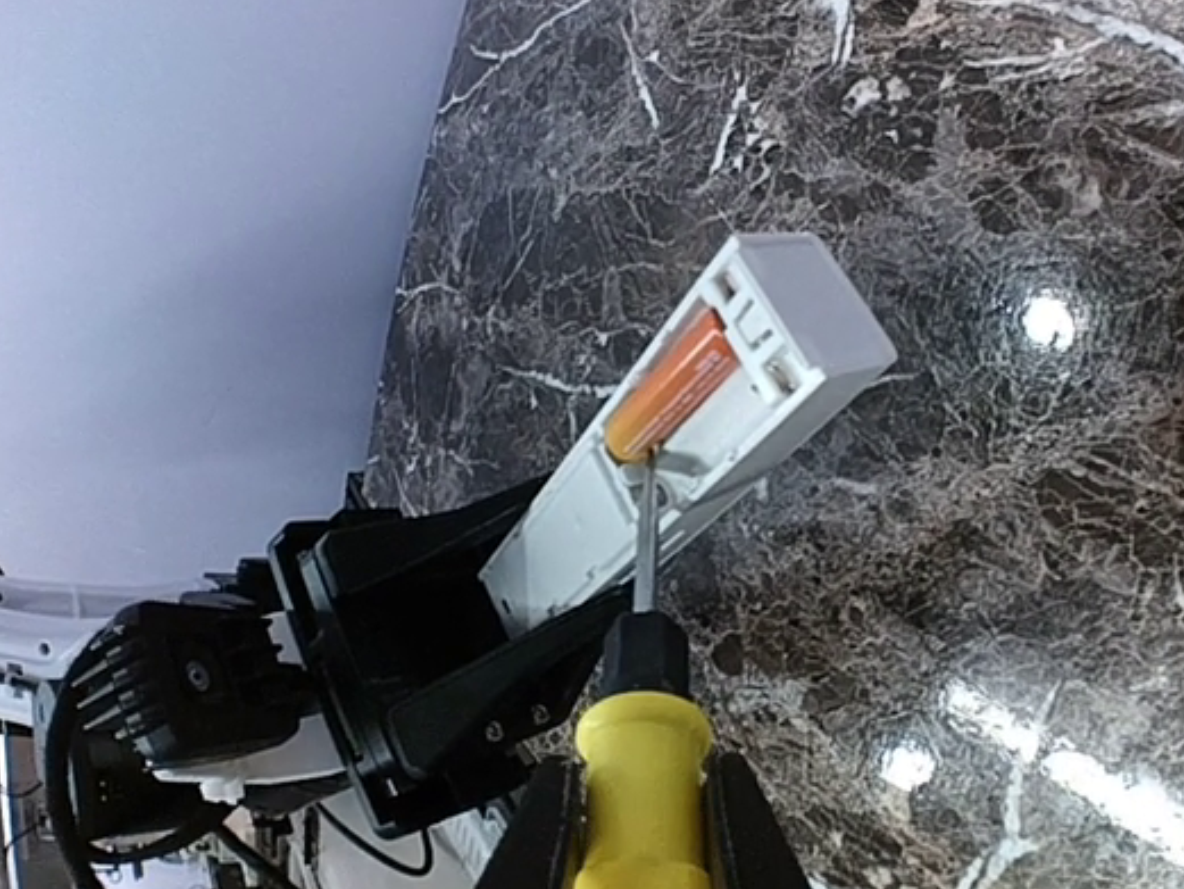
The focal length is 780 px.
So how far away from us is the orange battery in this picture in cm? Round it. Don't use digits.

fourteen centimetres

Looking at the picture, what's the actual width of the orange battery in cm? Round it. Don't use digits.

one centimetre

